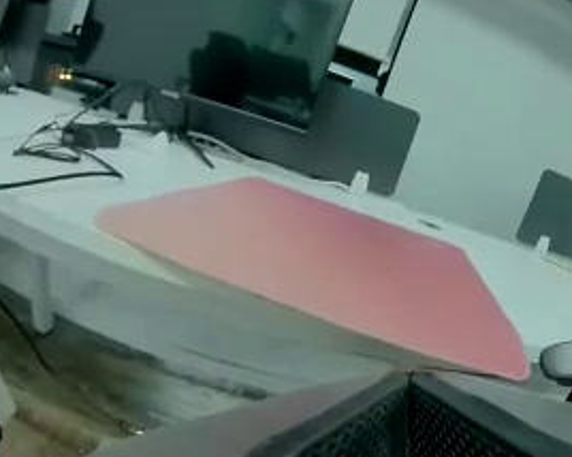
(1) How far are point column 261, row 308 and point column 180, row 208 from each other, in mm? Tell me briefly.
Solution: Straight line: 192 millimeters.
(2) What depth would a depth sensor at the camera report for point column 408, row 90, in mm? Tell me briefly.
Solution: About 982 millimeters from the camera.
(3) What's the depth of point column 191, row 131 in this frame, in mm? Tell me briefly.
Solution: Roughly 875 millimeters from the viewpoint.
(4) Estimate the true distance between point column 383, row 255 and point column 191, row 131. In mm, please. Tell me briefly.
Solution: My estimate is 658 millimeters.
(5) distance camera point column 325, row 302
In mm, please. Tell me briefly.
Solution: It's roughly 284 millimeters from the lens.
(6) Is it point column 383, row 255 or point column 261, row 308 that's closer to the camera? Tell me briefly.
Solution: Point column 261, row 308 is in front.
(7) Can you measure point column 325, row 302 to point column 408, row 90, in mm? Tell me briefly.
Solution: Straight line: 953 millimeters.
(8) Checking: how far is point column 485, row 1 from my camera right now, in mm? Tell me briefly.
Solution: Roughly 837 millimeters.
